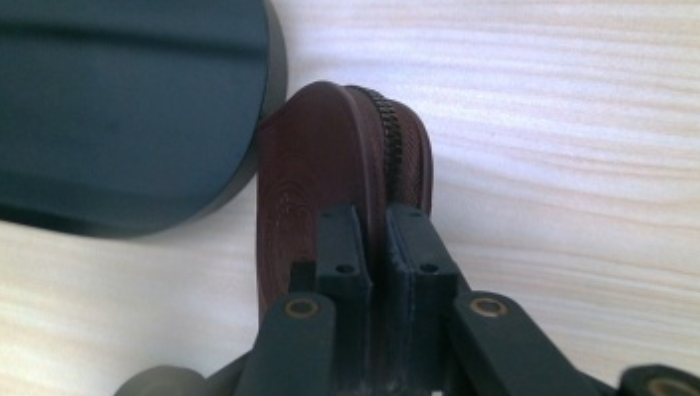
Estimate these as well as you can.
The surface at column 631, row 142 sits 19.0 cm from the camera.
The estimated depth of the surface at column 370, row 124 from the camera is 12.6 cm.
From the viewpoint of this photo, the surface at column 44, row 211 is 21.6 cm away.
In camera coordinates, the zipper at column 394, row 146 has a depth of 12.9 cm.
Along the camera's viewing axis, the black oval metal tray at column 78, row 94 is 21.1 cm out.
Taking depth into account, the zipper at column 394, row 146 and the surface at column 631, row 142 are 12.3 cm apart.
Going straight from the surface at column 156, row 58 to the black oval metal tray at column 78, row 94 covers 4.6 cm.
